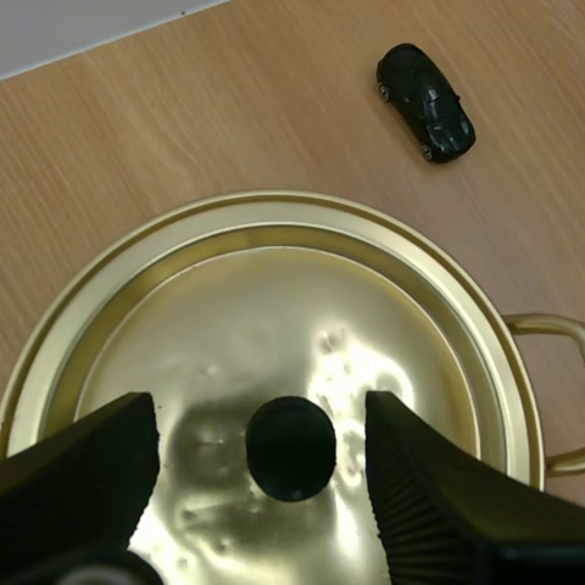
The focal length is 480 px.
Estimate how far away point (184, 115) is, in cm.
25.0
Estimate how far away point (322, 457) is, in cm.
13.8
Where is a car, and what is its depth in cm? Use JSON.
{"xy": [412, 82], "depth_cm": 24.9}
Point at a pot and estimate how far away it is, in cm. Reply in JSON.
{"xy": [241, 301], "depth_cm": 16.1}
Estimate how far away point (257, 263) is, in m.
0.168
